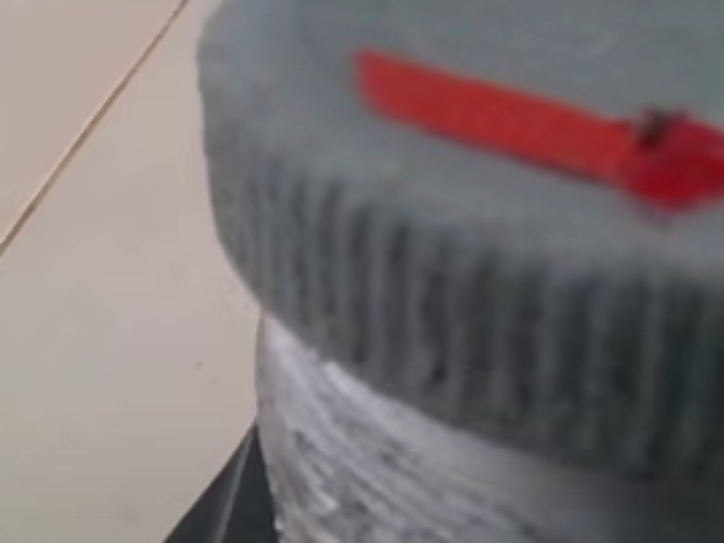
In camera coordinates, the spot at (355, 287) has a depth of 55 mm.
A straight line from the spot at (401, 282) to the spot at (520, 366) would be 7 mm long.
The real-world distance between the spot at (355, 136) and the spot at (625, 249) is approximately 16 mm.
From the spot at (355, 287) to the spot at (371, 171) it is 6 mm.
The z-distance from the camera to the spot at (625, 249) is 49 mm.
